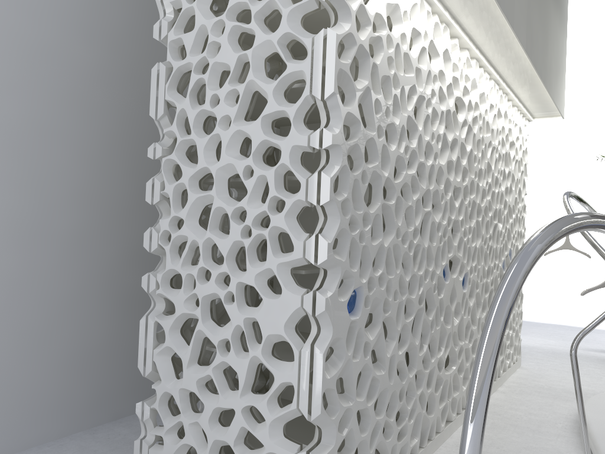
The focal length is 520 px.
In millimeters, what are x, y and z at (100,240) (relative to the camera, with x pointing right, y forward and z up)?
(-1552, 4030, -102)

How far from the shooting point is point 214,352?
363 cm

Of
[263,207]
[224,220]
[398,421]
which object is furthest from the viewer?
[398,421]

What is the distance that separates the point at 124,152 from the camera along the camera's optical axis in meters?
4.20

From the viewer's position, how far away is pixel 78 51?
3.83 m

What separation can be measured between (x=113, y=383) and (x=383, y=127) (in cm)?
294

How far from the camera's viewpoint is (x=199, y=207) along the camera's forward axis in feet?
9.58

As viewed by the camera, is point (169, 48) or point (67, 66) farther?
point (67, 66)

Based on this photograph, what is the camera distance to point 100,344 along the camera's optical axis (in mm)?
4054

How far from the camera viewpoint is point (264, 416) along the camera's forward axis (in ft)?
8.49

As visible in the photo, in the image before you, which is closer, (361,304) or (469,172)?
(361,304)

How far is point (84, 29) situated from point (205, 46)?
138 centimetres

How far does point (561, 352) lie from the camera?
7586 millimetres

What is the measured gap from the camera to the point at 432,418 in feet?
12.4

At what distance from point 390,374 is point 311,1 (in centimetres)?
213

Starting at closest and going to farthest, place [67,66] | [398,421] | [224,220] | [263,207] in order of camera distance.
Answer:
[263,207] → [224,220] → [398,421] → [67,66]

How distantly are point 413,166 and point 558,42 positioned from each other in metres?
3.66

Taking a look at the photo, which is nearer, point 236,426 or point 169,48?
point 236,426

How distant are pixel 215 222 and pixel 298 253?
58 cm

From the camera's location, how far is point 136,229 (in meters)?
4.32

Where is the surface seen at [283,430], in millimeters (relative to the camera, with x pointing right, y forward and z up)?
(-98, 2661, -1031)

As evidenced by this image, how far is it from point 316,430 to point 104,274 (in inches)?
89.8

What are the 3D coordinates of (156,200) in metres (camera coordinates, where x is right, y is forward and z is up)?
(-0.85, 3.06, 0.15)
